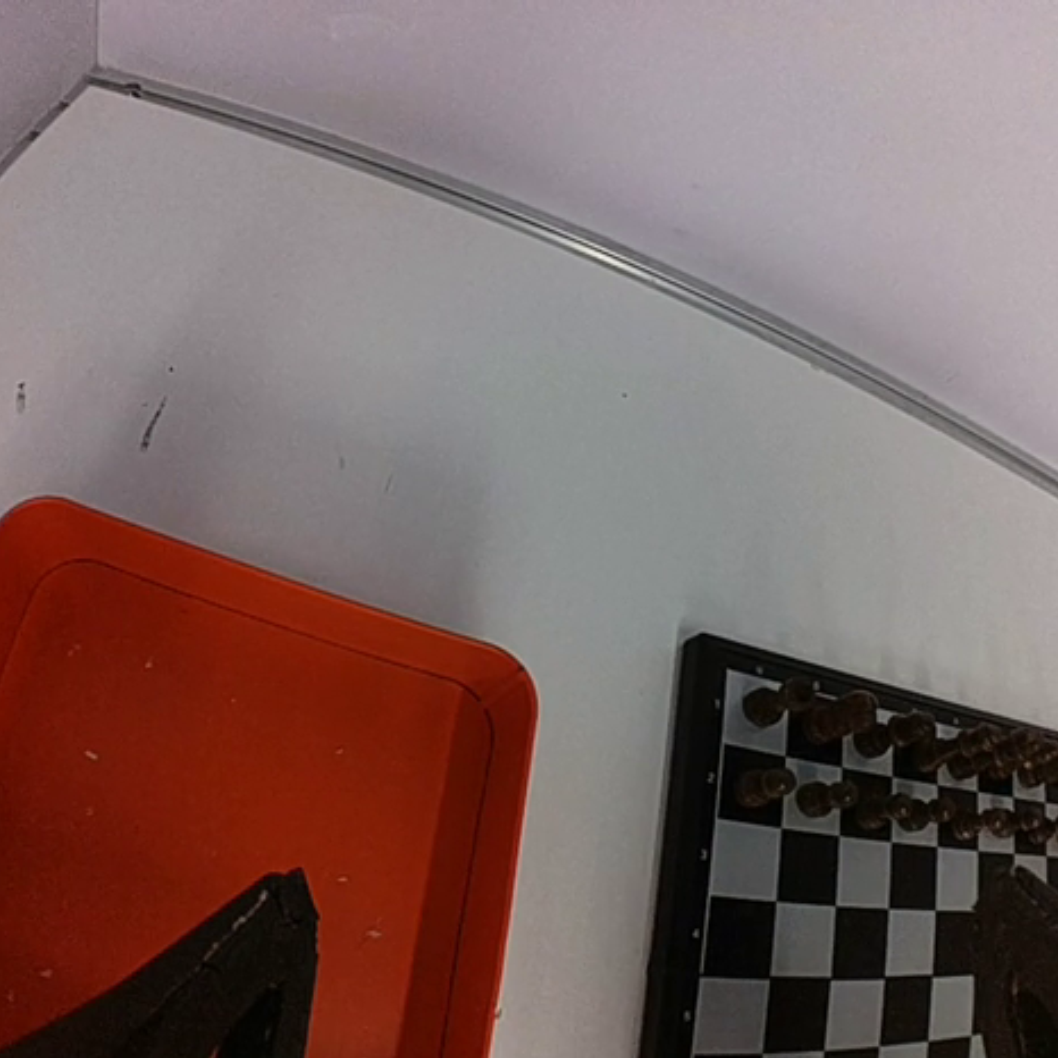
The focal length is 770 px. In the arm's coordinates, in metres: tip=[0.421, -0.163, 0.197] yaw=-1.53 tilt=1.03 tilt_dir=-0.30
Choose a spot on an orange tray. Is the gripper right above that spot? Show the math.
Orange tray: pixel (175, 725)
Where the gripper would land: (384, 905)
Gap right in the image ≈ -0.081 m
Gap up in the image ≈ 0.050 m
Image right, in the arm's axes = (cos(yaw), sin(yaw)) = (cos(-1.53), sin(-1.53)) = (0.041, -0.999)
Image up, in the arm's axes = (-sin(yaw), cos(yaw)) = (0.999, 0.041)
Move = gap right · image right + gap up · image up = -0.081 · (0.041, -0.999) + 0.050 · (0.999, 0.041) = (0.047, 0.083) m
Goal = tip + move = (0.421, -0.163) + (0.047, 0.083) = (0.468, -0.080) m
Distance to move = √(0.047² + 0.083²) = 0.095 m
Lined up (within 0.02 m)? 0.095 ≥ 0.02, so no
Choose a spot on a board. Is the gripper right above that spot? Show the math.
Board: pixel (811, 936)
Where the gripper would land: (384, 905)
Gap right in the image ≈ 0.170 m
Gap up in the image ≈ -0.010 m
Image right, in the arm's axes = (cos(yaw), sin(yaw)) = (cos(-1.53), sin(-1.53)) = (0.041, -0.999)
Image up, in the arm's axes = (-sin(yaw), cos(yaw)) = (0.999, 0.041)
Move = gap right · image right + gap up · image up = 0.170 · (0.041, -0.999) + (-0.010) · (0.999, 0.041) = (-0.003, -0.170) m
Goal = tip + move = (0.421, -0.163) + (-0.003, -0.170) = (0.418, -0.333) m
Distance to move = √((-0.003)² + (-0.170)²) = 0.170 m
Lined up (within 0.02 m)? 0.170 ≥ 0.02, so no
